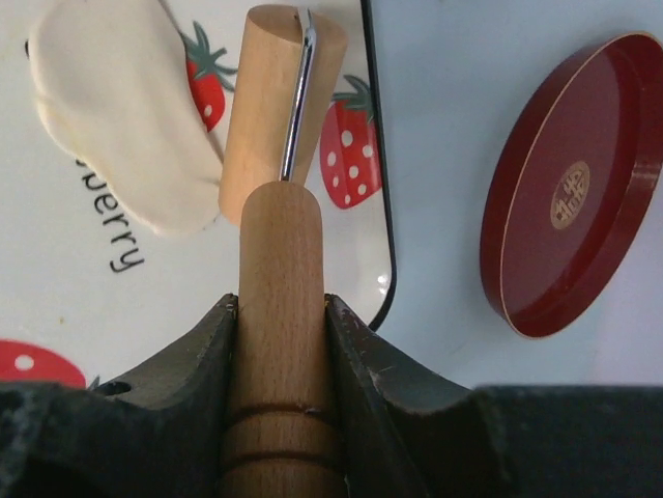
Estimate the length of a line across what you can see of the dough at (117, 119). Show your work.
Actual size ≈ 6.3 cm
Endpoints: (54, 140), (190, 96)
Size in the image = √((190 - 54)² + (140 - 96)²) = 143 px
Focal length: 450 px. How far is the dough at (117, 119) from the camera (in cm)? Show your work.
Distance from the camera = focal length · actual size / size in the image = 450 · 6.3 / 143 = 19.8 cm
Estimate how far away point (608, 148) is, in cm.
47.0
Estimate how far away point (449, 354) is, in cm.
42.5
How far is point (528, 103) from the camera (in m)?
0.364
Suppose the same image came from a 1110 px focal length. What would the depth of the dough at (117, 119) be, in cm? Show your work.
Distance from the camera = focal length · actual size / size in the image = 1110 · 6.3 / 143 = 48.9 cm
